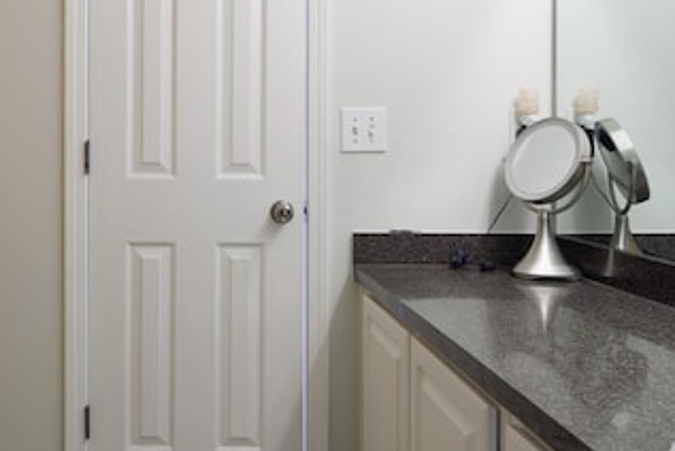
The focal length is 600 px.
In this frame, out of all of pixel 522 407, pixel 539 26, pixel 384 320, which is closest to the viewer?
pixel 522 407

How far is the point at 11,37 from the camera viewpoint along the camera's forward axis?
153 cm

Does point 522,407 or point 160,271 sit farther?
point 160,271

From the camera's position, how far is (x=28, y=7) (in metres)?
1.53

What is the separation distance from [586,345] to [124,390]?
3.94ft

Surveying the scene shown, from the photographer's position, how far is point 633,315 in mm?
1377

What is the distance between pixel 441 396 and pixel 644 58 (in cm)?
99

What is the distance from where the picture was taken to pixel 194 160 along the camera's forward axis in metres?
1.68

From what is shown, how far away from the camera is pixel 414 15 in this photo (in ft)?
5.87

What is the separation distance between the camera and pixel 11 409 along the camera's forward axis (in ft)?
5.31

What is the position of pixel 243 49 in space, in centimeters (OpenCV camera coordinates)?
(-28, -51, 168)

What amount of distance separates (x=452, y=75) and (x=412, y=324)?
0.86m

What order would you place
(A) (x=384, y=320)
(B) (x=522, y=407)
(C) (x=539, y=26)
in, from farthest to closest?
(C) (x=539, y=26) > (A) (x=384, y=320) > (B) (x=522, y=407)

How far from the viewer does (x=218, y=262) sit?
1719 mm

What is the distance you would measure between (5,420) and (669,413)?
1.59 m

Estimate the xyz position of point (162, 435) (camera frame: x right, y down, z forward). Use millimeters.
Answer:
(-517, 610, 1721)

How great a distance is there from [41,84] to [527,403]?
4.72 ft

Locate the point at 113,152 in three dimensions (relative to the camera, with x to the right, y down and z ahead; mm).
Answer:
(-651, -213, 1627)

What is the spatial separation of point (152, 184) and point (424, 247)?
0.82m

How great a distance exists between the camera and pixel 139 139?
1.64 m

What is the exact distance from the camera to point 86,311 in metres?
1.65

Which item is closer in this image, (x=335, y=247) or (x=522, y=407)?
(x=522, y=407)

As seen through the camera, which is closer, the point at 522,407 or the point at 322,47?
the point at 522,407
